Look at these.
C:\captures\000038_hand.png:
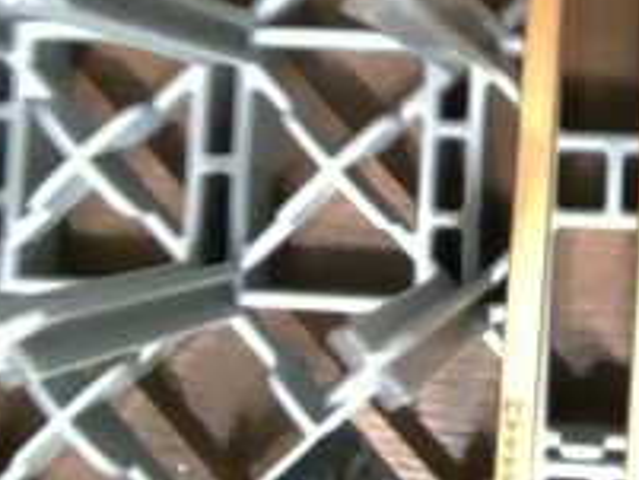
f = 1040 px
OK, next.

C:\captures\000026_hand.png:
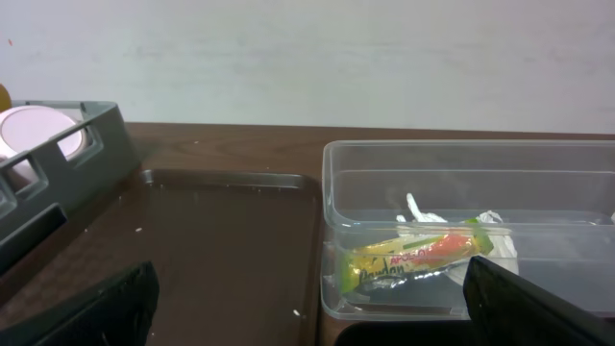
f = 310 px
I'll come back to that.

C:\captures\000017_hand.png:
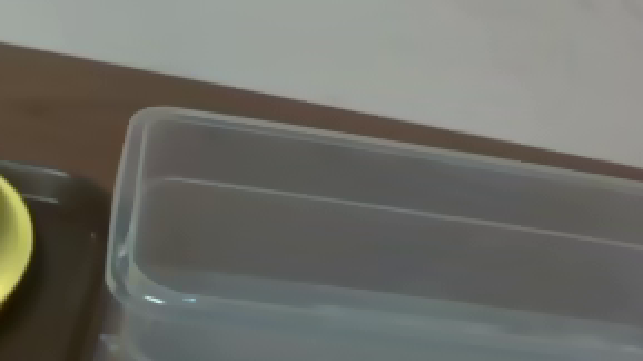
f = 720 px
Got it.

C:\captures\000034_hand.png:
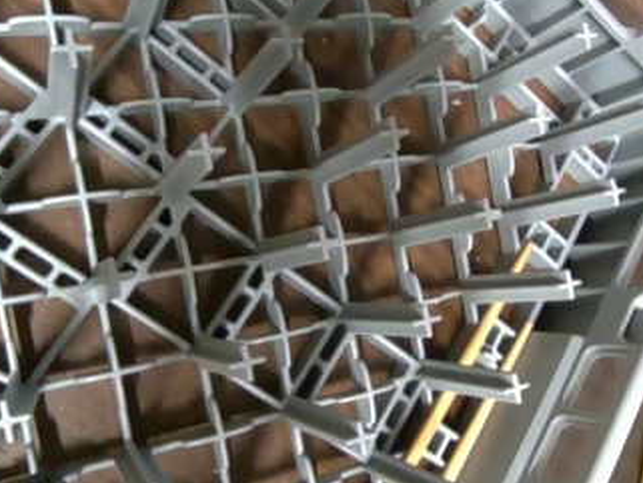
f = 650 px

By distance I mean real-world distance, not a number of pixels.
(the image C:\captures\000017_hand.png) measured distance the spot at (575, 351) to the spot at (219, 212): 17 cm.
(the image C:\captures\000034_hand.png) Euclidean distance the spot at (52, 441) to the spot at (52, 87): 15 cm.
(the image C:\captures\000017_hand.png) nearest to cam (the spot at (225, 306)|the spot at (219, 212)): The spot at (225, 306).
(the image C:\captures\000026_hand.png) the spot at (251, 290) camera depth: 29 cm.
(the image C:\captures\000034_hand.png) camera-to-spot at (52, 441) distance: 28 cm.
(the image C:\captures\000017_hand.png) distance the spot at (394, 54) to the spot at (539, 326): 27 cm.
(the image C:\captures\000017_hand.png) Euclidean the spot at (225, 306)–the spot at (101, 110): 34 cm.
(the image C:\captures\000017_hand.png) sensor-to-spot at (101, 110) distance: 52 cm.
